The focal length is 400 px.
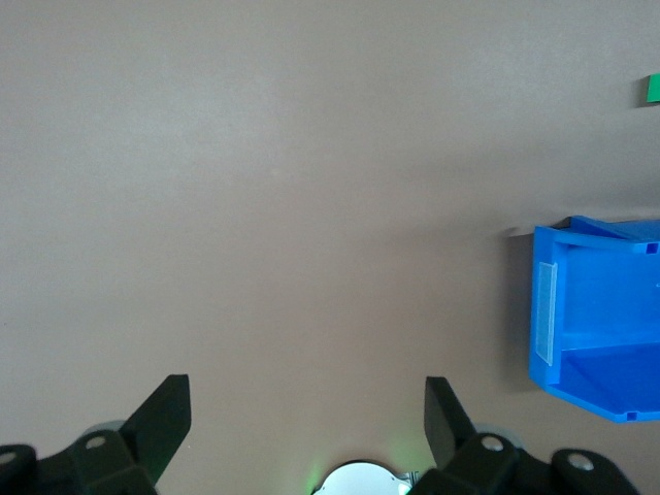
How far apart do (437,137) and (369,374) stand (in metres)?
0.379

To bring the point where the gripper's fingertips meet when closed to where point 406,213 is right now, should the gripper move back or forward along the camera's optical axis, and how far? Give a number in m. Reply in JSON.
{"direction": "forward", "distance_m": 0.415}

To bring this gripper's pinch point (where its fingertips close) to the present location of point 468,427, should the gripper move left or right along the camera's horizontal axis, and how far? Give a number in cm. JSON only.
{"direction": "right", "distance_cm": 5.0}

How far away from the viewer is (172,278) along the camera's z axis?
60.9cm

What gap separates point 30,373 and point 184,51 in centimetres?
57.1

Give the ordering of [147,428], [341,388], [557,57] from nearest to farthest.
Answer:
[147,428] < [557,57] < [341,388]

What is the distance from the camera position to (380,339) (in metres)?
0.630

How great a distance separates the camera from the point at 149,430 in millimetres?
119

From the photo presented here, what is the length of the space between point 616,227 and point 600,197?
6.1cm

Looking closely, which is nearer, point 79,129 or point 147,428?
point 147,428

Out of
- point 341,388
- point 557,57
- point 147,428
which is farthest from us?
point 341,388

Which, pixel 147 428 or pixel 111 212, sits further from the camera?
pixel 111 212

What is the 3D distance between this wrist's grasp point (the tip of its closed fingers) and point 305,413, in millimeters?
545

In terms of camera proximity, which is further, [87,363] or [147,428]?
[87,363]

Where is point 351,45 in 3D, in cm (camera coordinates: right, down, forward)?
(2.4, -27.5, 53.0)

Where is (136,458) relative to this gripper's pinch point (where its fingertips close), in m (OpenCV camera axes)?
(-0.046, -0.003, -0.050)

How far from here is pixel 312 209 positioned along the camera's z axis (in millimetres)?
580

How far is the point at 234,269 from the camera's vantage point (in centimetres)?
60.4

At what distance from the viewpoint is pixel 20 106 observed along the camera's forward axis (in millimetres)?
553

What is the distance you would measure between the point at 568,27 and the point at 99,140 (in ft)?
2.162

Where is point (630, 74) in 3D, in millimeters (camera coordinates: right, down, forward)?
(402, -240, 537)

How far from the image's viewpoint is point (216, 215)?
583 mm

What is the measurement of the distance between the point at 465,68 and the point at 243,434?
0.667 meters

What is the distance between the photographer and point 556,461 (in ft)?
0.323

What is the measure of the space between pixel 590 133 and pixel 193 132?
553mm

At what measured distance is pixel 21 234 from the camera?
594 mm

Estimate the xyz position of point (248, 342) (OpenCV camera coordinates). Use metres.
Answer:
(-0.135, 0.145, 0.635)
